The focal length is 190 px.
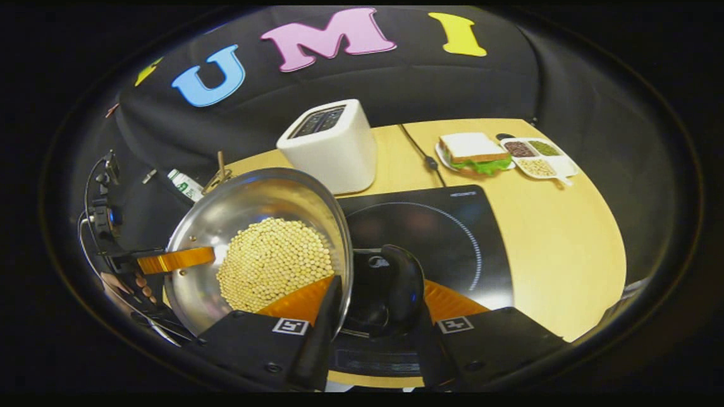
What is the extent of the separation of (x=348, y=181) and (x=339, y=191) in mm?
34

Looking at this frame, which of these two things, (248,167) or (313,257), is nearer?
(313,257)

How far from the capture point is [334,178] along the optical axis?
1.015 ft

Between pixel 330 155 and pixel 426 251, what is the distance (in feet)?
0.63

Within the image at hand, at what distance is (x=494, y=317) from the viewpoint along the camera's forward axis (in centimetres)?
5.4

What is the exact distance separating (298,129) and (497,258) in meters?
0.35

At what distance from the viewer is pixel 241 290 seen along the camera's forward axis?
6.62 inches

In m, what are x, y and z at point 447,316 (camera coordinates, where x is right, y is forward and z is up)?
(0.043, 0.072, -0.064)

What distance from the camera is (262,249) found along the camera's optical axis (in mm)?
202

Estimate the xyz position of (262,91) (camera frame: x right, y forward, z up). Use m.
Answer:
(-0.356, 0.475, 0.457)

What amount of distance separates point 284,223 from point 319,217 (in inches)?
2.20

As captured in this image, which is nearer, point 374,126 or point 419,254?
point 419,254

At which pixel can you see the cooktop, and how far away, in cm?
(432, 225), 21.3 cm

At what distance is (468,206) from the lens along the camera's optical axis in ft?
0.71

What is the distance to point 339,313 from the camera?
0.10m

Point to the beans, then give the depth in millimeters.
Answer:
[274, 262], 188 millimeters

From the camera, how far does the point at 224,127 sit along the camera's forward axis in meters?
0.57

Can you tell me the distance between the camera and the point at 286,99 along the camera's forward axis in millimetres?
520

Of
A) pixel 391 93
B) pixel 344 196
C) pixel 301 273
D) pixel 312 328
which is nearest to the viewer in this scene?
pixel 312 328
